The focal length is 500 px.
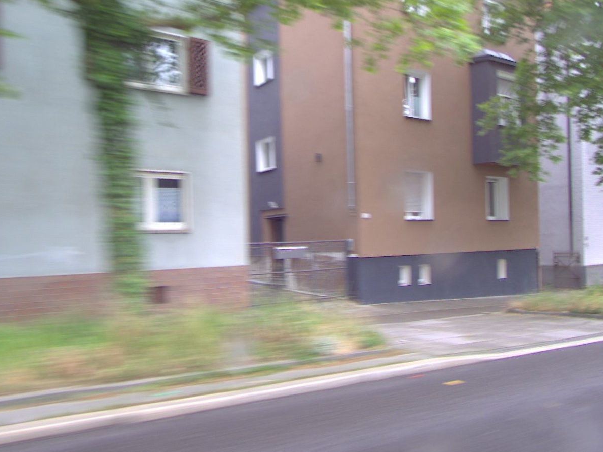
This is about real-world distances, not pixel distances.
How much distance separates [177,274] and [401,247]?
7.48 m

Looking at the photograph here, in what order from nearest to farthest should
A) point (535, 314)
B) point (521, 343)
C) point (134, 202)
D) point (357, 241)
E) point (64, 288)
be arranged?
point (134, 202) → point (521, 343) → point (64, 288) → point (535, 314) → point (357, 241)

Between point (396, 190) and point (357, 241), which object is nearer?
point (357, 241)

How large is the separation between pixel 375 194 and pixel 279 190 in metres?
4.07

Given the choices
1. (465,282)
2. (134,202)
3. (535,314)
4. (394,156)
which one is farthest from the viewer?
(465,282)

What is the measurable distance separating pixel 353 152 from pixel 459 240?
210 inches

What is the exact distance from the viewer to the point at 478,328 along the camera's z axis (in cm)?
912

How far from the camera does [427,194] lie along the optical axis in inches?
666

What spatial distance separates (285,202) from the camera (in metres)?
17.7

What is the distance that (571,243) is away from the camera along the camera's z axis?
23167 mm

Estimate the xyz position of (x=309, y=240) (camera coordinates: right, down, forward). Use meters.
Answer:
(0.19, 0.40, 14.51)

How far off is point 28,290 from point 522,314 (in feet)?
34.4

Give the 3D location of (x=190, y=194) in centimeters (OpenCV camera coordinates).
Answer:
(-268, -72, 1181)

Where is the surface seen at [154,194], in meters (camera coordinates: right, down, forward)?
(-3.50, -0.71, 11.52)

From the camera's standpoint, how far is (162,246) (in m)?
11.3

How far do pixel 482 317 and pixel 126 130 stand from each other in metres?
8.24

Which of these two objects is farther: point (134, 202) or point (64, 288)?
point (64, 288)

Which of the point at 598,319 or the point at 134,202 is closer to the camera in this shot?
the point at 134,202

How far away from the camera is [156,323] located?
18.7ft

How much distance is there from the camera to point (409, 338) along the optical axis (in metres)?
7.83

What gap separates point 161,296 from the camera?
1135 centimetres

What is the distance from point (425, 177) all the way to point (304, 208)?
408cm

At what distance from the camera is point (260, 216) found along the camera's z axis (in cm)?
1913
